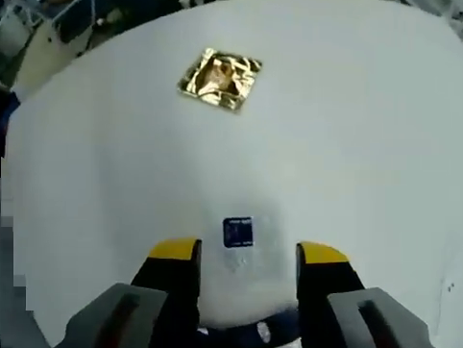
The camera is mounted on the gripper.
Which would need the smaller protective sleeve, the gold sachet seen at (220, 80) or the small blue sachet seen at (237, 232)?
the small blue sachet

In a top-to-bottom list of what's in the photo, would the gold sachet seen at (220, 80) be placed ahead of the small blue sachet seen at (237, 232)?
yes

To crop the gold sachet seen at (220, 80) out of the photo while keeping the small blue sachet seen at (237, 232), which edge should you trim from: top or bottom?
top

